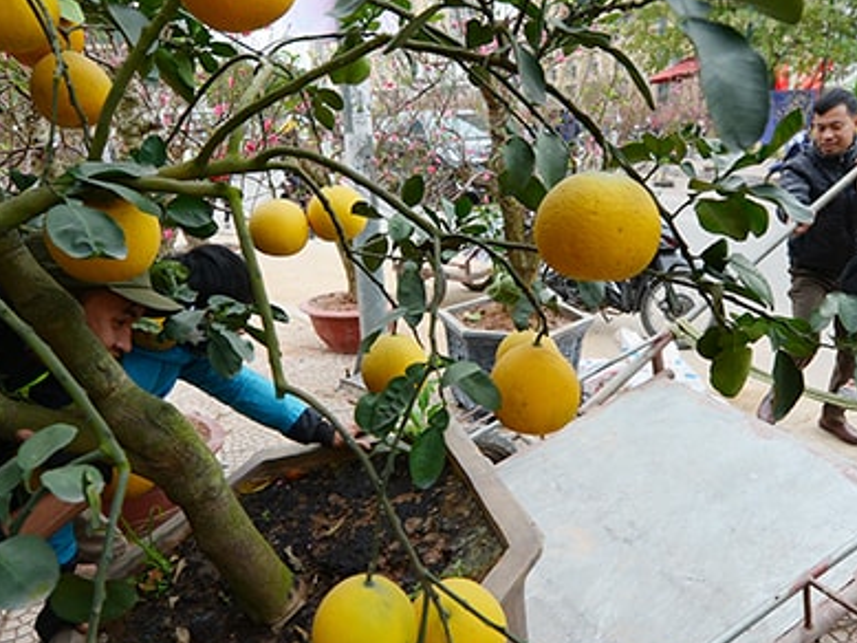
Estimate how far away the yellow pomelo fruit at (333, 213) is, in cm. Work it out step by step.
Edges: (305, 216), (366, 216)
Actual size ≈ 9.9 cm
Size in the image = 366 − 305 = 61 px
Focal length ≈ 760 px
Depth = focal length × actual size / size in the image = 760 × 9.9 / 61 = 123.3 cm
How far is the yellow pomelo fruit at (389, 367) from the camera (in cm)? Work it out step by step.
Edges: (363, 386), (422, 346)
Actual size ≈ 10.8 cm
Size in the image = √((422 − 363)² + (386 − 346)²) = 71 px
Depth = focal length × actual size / size in the image = 760 × 10.8 / 71 = 115.6 cm
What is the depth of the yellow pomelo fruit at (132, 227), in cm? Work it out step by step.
Edges: (44, 241), (162, 241)
Actual size ≈ 13.8 cm
Size in the image = 162 − 44 = 118 px
Depth = focal length × actual size / size in the image = 760 × 13.8 / 118 = 88.9 cm
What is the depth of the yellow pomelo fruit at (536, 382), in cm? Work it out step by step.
Edges: (539, 340), (540, 437)
Actual size ≈ 12.9 cm
Size in the image = √((540 − 539)² + (437 − 340)²) = 97 px
Depth = focal length × actual size / size in the image = 760 × 12.9 / 97 = 101.1 cm
